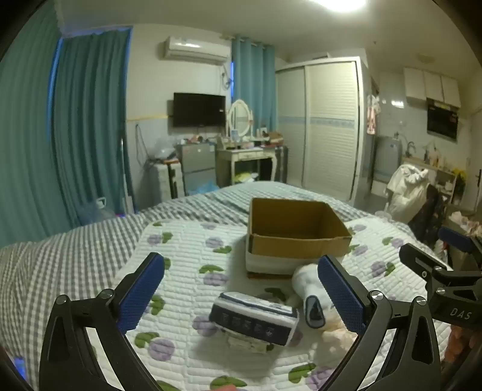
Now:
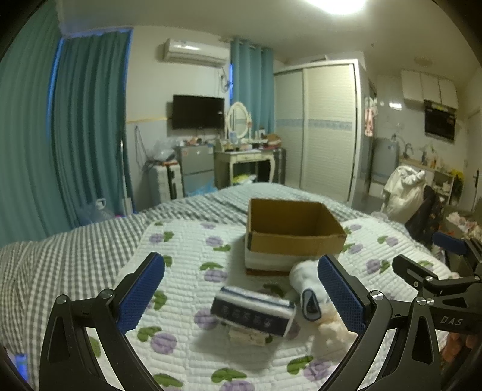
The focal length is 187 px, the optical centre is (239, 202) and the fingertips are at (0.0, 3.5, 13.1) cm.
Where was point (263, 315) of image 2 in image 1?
[264, 324]
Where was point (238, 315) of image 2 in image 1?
[238, 323]
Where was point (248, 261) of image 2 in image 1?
[249, 264]
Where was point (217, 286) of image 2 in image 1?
[216, 290]
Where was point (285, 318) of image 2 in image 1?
[287, 326]
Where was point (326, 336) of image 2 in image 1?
[329, 343]
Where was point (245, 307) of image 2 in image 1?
[246, 315]
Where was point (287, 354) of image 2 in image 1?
[289, 362]
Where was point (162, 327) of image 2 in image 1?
[159, 333]
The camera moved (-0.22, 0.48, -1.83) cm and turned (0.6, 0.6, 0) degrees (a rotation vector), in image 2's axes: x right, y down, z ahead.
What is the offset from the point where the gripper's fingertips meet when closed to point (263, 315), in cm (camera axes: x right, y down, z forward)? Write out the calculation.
Match in image 1: (264, 324)
Lens distortion: too large to triangulate
Estimated depth ≈ 21.5 cm
Right of the camera ≈ 3.2 cm
Down from the camera ≈ 15.2 cm
From the fingertips = (right, down, depth) - fingertips = (3.2, 15.2, 21.5) - (0.0, 3.5, 13.1) = (3.2, 11.7, 8.4) cm
Between the fingers? no
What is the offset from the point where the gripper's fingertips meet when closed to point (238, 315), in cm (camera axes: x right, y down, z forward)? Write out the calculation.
Match in image 1: (238, 323)
Lens distortion: too large to triangulate
Estimated depth ≈ 22.4 cm
Right of the camera ≈ -0.1 cm
Down from the camera ≈ 15.6 cm
From the fingertips = (right, down, depth) - fingertips = (-0.1, 15.6, 22.4) - (0.0, 3.5, 13.1) = (-0.1, 12.1, 9.3) cm
Between the fingers? no
